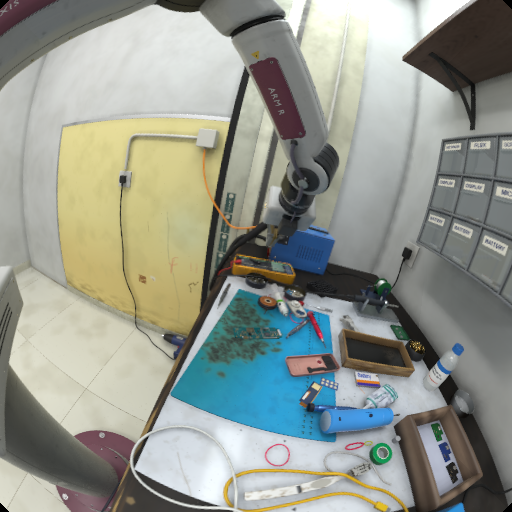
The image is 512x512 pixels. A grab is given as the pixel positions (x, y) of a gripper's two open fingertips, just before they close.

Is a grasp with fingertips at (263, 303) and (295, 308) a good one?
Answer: No

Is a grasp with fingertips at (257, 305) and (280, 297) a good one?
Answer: No

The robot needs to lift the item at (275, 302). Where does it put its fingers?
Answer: [[253, 299], [285, 302]]

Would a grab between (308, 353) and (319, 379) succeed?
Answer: Yes

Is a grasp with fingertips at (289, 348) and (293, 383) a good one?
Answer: No

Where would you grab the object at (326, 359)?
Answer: [[306, 352], [319, 380]]

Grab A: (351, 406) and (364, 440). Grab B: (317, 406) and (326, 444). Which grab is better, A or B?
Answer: A

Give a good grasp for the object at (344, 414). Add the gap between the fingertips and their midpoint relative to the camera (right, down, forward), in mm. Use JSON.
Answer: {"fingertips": [[343, 403], [358, 446]], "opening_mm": 78, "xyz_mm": [138, 244, 221]}

